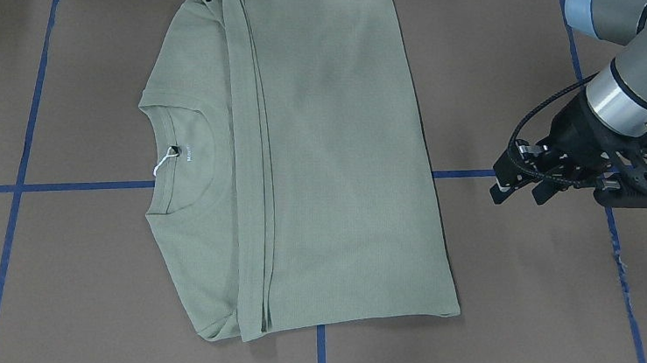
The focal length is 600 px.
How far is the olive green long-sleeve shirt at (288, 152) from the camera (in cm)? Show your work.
Opposite edges: (144, 168), (433, 136)
True size ≈ 40.2 cm
Size in the image = sqrt((433 - 144)^2 + (168 - 136)^2) = 291 px
Depth = focal length * true size / size in the image = 600 * 40.2 / 291 = 82.9 cm
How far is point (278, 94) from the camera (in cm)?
88.3
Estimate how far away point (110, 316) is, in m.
0.749
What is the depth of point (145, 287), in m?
0.766
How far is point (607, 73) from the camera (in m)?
0.600
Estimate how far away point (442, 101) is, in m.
0.891
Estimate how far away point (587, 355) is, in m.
0.750
